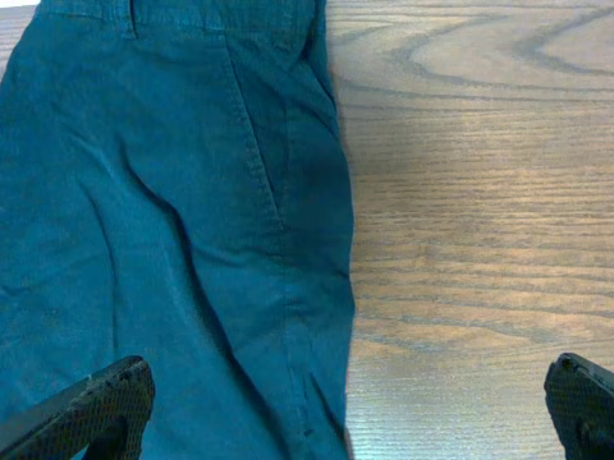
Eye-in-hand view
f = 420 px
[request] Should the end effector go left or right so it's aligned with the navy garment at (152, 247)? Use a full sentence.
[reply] Relative to the gripper, the navy garment at (152, 247) is on the left.
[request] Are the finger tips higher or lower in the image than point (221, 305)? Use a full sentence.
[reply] The finger tips are lower in the image.
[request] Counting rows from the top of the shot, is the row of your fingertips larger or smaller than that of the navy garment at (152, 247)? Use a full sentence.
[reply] The row number is larger for the fingertips.
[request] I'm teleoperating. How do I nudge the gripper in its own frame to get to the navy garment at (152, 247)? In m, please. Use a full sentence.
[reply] It's 0.124 meters to the left, 0.052 meters down and 0.159 meters forward.
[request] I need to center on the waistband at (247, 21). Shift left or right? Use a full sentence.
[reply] For alignment with the waistband at (247, 21), the direction of travel is left.
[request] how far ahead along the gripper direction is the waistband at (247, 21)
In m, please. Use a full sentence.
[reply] The forward offset of the waistband at (247, 21) from the gripper's fingertips along the gripper's pointing direction is 0.260 meters.
